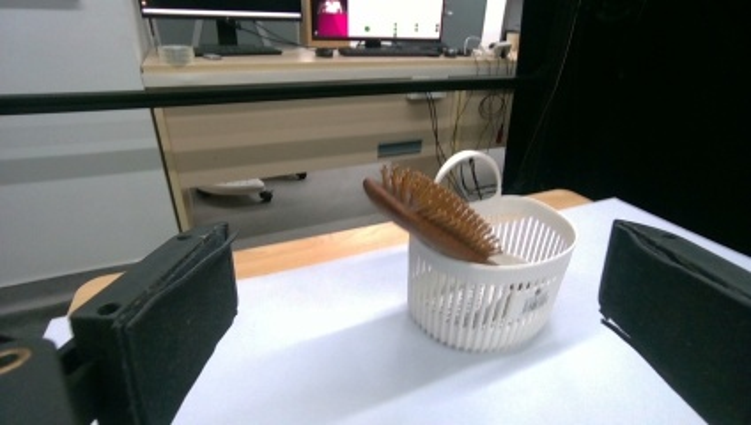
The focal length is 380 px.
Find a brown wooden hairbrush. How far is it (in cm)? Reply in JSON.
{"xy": [424, 208], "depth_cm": 27.6}
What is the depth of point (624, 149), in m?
1.451
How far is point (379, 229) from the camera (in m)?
0.584
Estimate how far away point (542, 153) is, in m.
1.502
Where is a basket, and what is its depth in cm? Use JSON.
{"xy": [480, 305], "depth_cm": 31.7}
